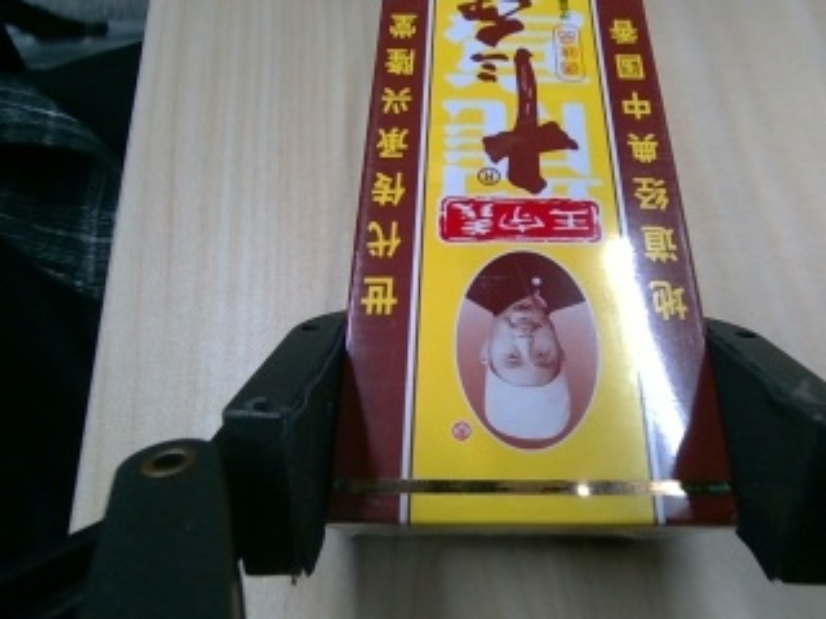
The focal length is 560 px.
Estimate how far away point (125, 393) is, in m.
0.112
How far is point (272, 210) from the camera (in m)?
0.132
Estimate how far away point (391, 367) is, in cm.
7.9
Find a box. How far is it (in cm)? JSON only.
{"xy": [530, 416], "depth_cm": 7.6}
